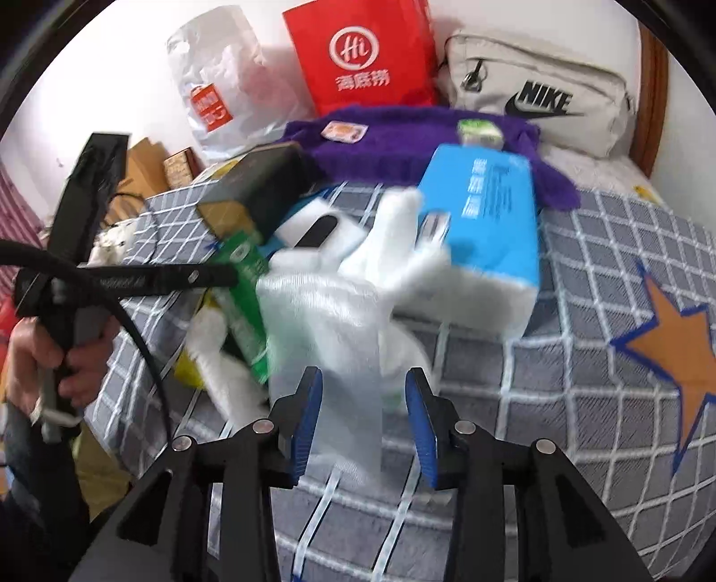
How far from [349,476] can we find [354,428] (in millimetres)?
36

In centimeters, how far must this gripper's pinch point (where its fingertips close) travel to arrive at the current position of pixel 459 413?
5.9

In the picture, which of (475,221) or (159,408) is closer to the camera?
(475,221)

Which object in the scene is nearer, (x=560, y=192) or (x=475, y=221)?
(x=475, y=221)

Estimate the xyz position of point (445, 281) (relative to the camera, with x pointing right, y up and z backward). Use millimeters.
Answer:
(44, 12, -143)

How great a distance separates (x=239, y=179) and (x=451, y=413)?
279 mm

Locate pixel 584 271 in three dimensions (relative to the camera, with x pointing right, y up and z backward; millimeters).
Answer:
(184, 28, -174)

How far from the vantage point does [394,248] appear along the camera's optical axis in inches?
5.19

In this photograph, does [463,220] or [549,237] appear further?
[549,237]

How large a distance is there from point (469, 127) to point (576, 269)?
9.73 inches

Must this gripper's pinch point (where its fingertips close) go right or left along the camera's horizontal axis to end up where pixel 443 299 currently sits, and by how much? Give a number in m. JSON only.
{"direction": "right", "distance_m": 0.045}

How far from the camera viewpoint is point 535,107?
0.28m

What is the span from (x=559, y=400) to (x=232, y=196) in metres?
0.30

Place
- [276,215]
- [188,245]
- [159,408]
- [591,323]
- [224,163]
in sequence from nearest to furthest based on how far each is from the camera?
[591,323] → [159,408] → [276,215] → [188,245] → [224,163]

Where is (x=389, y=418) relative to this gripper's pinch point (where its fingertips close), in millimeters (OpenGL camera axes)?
(14, -29, -20)

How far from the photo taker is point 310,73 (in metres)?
0.36

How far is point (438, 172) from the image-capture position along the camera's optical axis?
18.8 cm

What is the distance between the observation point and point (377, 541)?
10.2 centimetres

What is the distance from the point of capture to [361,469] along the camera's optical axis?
13.0 cm

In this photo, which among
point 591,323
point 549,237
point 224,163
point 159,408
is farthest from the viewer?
point 224,163

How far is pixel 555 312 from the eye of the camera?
15.7 centimetres

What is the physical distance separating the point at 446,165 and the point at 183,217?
396mm

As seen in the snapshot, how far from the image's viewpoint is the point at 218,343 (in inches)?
6.28

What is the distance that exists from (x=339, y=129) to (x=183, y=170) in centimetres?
69.0

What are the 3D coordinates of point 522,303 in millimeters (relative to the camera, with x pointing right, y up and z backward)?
(85, 1, -130)

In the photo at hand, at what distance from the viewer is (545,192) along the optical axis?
0.21 m

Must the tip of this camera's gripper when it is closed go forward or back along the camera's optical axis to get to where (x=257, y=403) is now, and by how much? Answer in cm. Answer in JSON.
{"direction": "forward", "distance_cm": 2.9}
